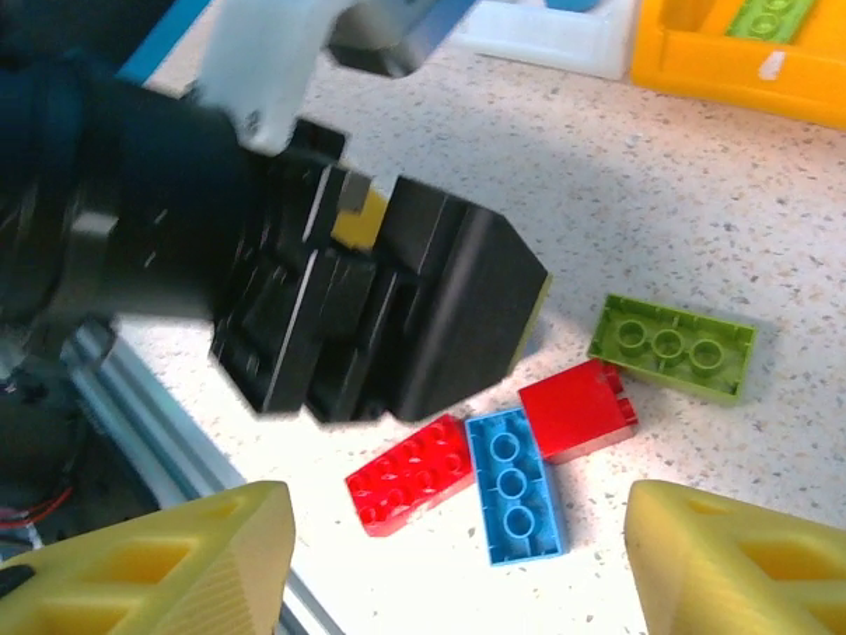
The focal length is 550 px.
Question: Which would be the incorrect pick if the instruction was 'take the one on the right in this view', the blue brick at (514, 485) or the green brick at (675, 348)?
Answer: the blue brick

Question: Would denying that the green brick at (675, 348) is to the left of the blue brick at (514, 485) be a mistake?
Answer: no

